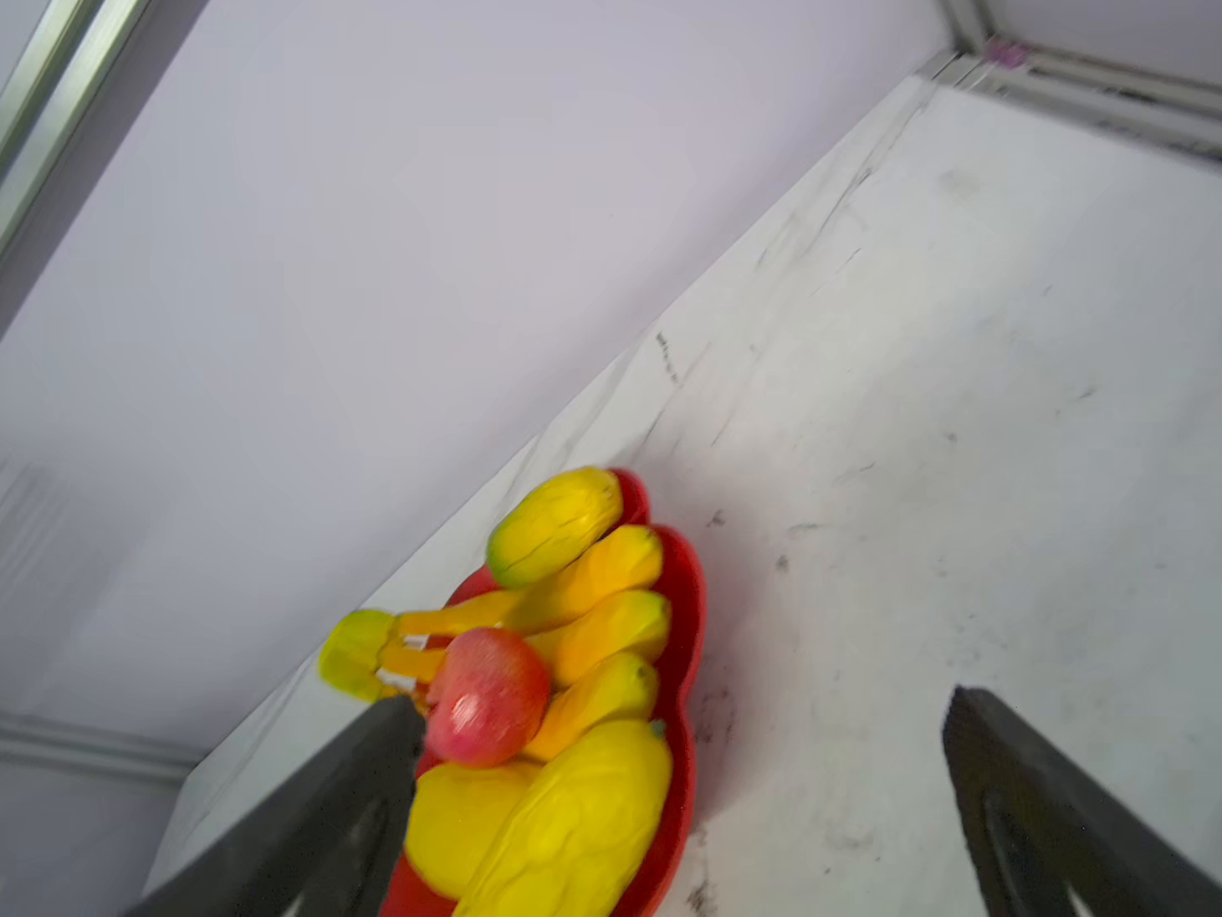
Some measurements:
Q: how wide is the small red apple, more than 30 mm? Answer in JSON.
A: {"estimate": true}
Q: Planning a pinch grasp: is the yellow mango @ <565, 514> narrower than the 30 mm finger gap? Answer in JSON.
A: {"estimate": false}
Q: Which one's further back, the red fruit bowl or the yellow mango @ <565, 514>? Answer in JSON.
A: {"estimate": "yellow mango"}
